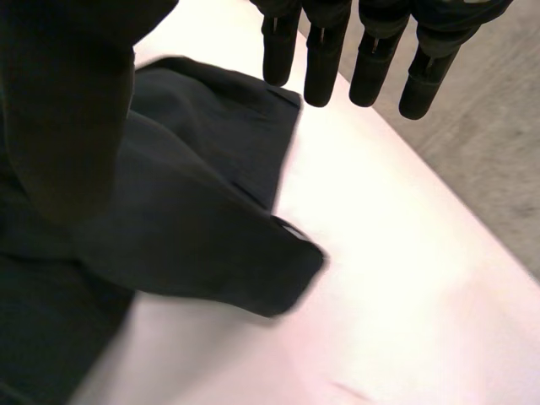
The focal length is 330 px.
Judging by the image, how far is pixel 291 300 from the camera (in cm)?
29.0

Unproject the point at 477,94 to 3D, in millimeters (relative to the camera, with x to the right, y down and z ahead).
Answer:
(391, -196, 610)

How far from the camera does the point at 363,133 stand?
2.078 ft

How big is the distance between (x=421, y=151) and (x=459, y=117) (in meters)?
0.098

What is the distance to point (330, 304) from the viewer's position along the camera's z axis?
339 millimetres

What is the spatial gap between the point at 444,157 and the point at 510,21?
250 mm

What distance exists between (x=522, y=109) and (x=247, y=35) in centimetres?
52.2

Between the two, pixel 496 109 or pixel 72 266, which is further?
pixel 496 109

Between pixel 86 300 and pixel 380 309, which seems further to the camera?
pixel 380 309

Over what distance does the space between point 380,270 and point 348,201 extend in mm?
106

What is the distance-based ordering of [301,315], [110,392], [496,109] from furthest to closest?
[496,109]
[301,315]
[110,392]

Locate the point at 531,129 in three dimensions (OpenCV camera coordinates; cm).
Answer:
(45.1, -12.0, 56.1)

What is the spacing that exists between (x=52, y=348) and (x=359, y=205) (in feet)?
1.264

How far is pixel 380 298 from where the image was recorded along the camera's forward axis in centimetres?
37.8

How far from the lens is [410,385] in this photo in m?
0.323

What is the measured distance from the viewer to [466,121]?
633 mm

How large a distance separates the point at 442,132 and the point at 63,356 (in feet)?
2.324

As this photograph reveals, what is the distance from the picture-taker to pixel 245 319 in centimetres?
28.8

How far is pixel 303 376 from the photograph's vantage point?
0.279m

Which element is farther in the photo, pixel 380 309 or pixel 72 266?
pixel 380 309

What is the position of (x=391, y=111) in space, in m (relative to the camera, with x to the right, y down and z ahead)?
(0.277, -0.197, 0.740)

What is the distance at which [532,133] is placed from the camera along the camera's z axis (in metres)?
0.561

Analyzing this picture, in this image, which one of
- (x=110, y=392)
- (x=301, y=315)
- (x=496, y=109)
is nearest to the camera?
(x=110, y=392)
